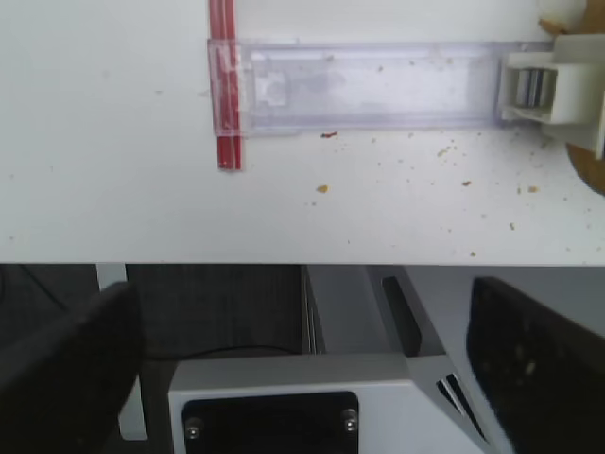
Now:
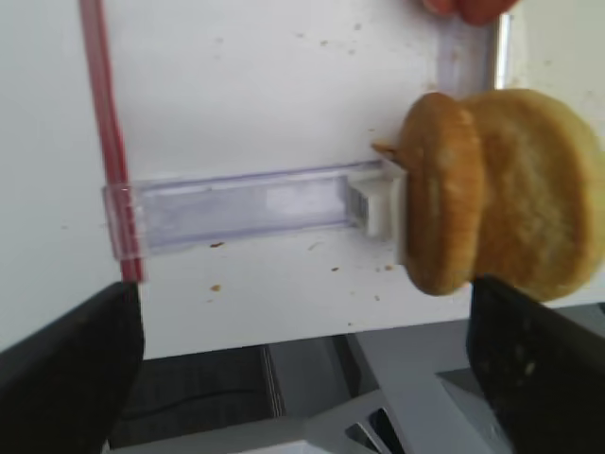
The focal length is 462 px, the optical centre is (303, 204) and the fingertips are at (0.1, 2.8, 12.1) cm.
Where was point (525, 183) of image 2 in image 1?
out of view
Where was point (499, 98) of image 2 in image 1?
out of view
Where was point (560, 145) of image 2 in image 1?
out of view
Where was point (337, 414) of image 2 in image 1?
[425, 364]
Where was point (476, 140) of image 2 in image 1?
out of view
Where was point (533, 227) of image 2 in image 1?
out of view
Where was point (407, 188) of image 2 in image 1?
out of view
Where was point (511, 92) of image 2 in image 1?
out of view
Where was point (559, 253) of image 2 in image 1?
out of view
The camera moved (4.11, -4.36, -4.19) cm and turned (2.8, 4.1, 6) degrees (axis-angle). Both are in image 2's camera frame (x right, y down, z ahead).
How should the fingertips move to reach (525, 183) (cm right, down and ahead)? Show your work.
Match in image 1: out of view, so can't triangulate
Depth ≈ 17.8 cm
Right of the camera ≈ 8.4 cm
Down from the camera ≈ -0.8 cm
From the fingertips = (right, down, depth) - fingertips = (8.4, -0.8, 17.8) - (0.1, 2.8, 12.1) = (8.3, -3.6, 5.7) cm
If I closed now, would that point be between the fingertips? no
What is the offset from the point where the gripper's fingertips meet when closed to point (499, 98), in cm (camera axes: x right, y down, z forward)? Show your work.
Match in image 1: out of view, so can't triangulate
Depth ≈ 18.5 cm
Right of the camera = (x - centre x) * depth / focal length = (499 - 303) * 18.5 / 462 = 7.8 cm
Down from the camera = (y - centre y) * depth / focal length = (98 - 204) * 18.5 / 462 = -4.2 cm
From the fingertips = (right, down, depth) - fingertips = (7.8, -4.2, 18.5) - (0.1, 2.8, 12.1) = (7.7, -7.0, 6.4) cm
If I closed now, would that point be between the fingertips? no
